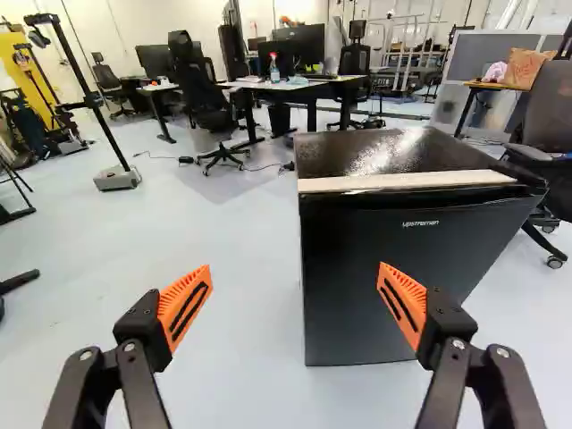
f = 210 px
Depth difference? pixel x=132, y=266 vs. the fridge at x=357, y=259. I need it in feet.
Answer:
2.9 ft
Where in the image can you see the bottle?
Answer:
x=274, y=69
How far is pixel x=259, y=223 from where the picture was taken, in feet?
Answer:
5.4 ft
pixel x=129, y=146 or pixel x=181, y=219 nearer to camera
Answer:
Pixel x=181, y=219
